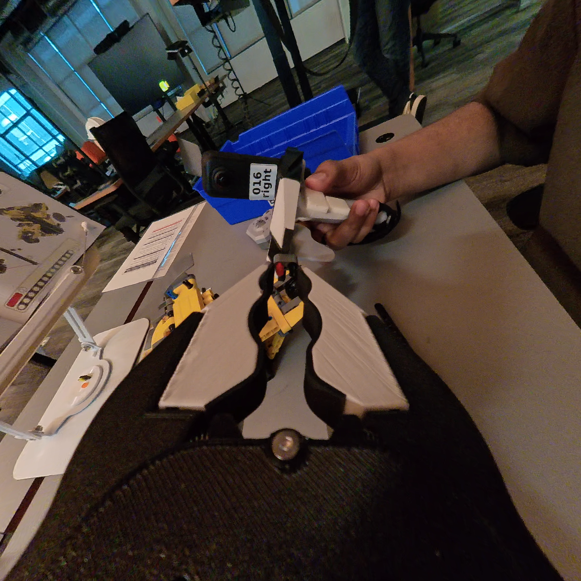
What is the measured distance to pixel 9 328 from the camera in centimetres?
25.8

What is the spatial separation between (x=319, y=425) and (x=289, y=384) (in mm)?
51

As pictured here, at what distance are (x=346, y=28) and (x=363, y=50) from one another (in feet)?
16.855

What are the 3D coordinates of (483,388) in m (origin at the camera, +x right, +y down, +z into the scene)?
(0.147, 0.075, 0.186)

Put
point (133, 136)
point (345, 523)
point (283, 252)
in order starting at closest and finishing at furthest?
point (345, 523) < point (283, 252) < point (133, 136)

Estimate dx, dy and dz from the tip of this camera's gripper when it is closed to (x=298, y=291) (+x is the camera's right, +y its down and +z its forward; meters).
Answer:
(0.004, 0.015, -0.022)

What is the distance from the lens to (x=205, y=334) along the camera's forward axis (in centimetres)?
8.5

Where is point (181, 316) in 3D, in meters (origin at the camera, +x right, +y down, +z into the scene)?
(-0.087, 0.021, 0.195)

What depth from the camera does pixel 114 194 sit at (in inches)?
74.25

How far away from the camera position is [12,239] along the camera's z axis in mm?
292

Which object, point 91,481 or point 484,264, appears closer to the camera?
point 91,481

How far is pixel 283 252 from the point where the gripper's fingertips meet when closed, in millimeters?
10

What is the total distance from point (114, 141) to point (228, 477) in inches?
88.20

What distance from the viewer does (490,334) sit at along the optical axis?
0.676ft

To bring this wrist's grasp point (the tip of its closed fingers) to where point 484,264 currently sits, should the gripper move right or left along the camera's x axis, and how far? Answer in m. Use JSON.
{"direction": "right", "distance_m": 0.194}

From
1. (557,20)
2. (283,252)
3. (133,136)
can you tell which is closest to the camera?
(283,252)

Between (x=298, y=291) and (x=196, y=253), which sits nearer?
(x=298, y=291)

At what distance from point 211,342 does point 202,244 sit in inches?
19.57

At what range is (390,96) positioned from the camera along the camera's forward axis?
169.9 cm

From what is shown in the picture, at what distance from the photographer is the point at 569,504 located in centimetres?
13.9

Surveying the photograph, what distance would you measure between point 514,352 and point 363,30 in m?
2.047

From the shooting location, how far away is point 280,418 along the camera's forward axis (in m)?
0.236

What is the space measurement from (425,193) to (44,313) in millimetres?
498

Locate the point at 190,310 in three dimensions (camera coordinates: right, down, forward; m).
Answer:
(-0.080, 0.016, 0.195)

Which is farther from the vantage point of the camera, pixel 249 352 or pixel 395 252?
pixel 395 252

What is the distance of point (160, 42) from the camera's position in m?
4.153

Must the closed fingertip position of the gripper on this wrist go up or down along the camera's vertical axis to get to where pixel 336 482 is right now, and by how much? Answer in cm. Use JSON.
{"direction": "down", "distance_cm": 5.1}
